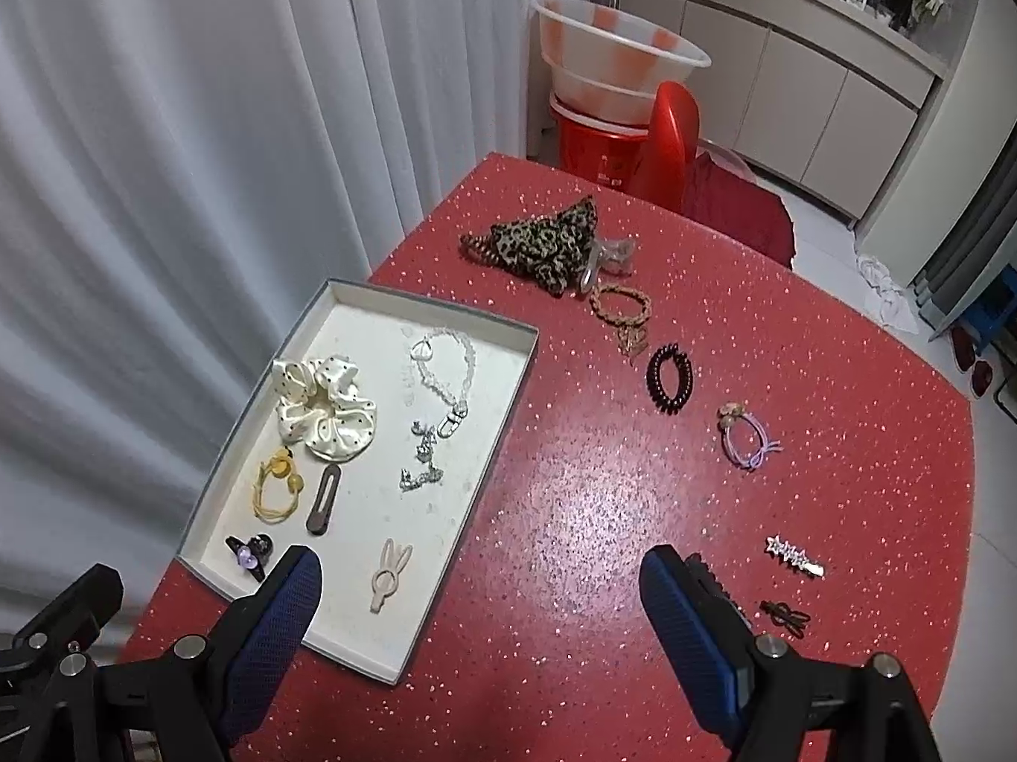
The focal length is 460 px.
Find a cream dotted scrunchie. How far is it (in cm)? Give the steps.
Position in the image: (326, 406)
Endpoints: (319, 358), (332, 463)
Apparent span = √((332 - 319)² + (463 - 358)²) = 106 px
True span ≈ 8.6 cm
Distance from the camera = focal length · true span / apparent span = 460 · 8.6 / 106 = 37.3 cm
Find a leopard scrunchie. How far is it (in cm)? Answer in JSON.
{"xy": [543, 242], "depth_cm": 41.2}
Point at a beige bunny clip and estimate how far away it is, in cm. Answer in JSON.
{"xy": [385, 573], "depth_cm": 32.4}
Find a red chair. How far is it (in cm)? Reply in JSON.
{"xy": [669, 146], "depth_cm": 65.0}
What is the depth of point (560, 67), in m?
0.840
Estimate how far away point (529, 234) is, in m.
0.419
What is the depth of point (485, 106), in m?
0.807
